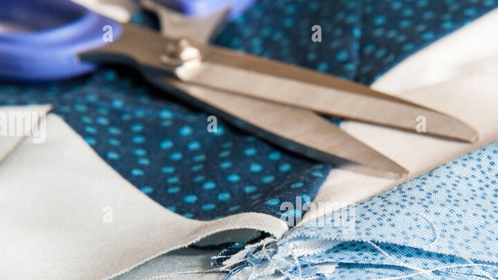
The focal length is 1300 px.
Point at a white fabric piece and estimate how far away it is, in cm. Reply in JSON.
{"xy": [57, 223], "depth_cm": 25.4}
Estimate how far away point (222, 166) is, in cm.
26.9
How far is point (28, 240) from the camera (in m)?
0.250
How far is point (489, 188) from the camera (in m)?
0.240
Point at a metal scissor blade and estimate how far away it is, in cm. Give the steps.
Pixel: (278, 83)
Endpoints: (83, 53), (477, 132)
Span in the image = √((477 − 83)² + (132 − 53)²) = 402 px
Actual span ≈ 8.6 cm
Distance from the camera = focal length × actual span / span in the image = 1300 × 8.6 / 402 = 27.8 cm
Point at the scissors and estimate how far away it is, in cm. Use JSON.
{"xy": [173, 55], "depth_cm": 29.3}
